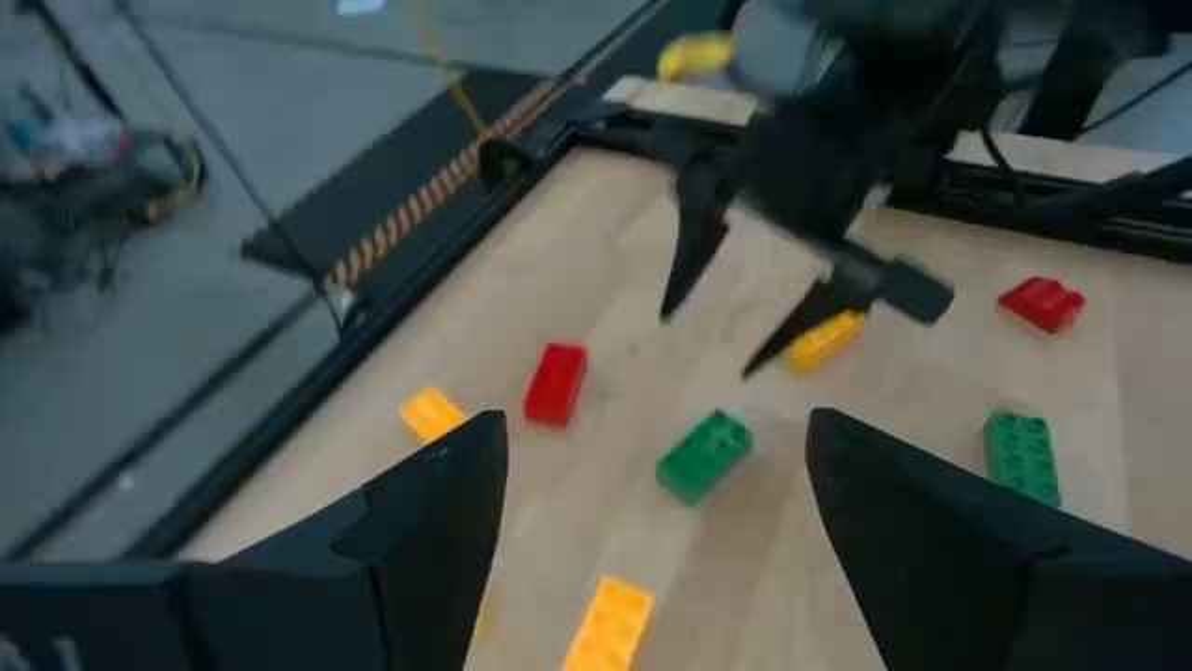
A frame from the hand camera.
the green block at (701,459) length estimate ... 0.065 metres
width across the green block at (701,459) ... 0.035 metres
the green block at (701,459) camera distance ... 0.398 metres
